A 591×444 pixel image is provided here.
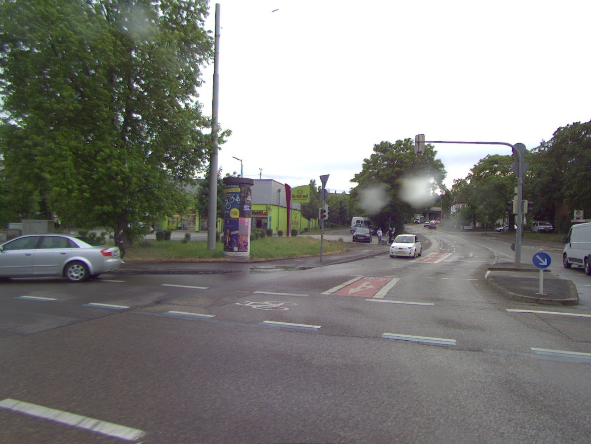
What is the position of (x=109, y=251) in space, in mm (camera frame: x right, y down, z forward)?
(-5746, 877, 11360)

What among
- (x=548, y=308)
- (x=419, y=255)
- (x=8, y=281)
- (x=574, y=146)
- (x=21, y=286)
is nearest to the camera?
(x=548, y=308)

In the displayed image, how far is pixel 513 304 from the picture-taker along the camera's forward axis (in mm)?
7640

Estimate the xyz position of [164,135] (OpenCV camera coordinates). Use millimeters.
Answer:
(-6313, -3987, 17810)

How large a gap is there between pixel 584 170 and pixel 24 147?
150 feet

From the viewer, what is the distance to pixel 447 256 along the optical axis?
22.8 m

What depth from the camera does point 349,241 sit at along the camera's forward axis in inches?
1292

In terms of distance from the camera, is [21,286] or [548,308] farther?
[21,286]

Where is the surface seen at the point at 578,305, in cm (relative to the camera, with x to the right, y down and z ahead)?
(632, 180, 796)

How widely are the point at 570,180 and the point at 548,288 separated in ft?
127

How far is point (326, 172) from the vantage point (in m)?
20.1

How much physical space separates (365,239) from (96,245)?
1115 inches

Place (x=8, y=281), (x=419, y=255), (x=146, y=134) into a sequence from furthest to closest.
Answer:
(x=419, y=255) > (x=146, y=134) > (x=8, y=281)

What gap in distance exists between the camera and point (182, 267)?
14.9m

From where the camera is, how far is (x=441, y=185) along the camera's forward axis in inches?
1992

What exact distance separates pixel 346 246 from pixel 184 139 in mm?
14371

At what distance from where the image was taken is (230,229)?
18641 millimetres

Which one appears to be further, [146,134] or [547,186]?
[547,186]

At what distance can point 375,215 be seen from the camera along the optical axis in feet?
176

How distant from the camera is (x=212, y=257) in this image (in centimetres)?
1762

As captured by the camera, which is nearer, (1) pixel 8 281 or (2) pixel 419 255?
(1) pixel 8 281

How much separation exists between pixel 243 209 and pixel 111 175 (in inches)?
252

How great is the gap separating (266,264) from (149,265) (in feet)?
22.5
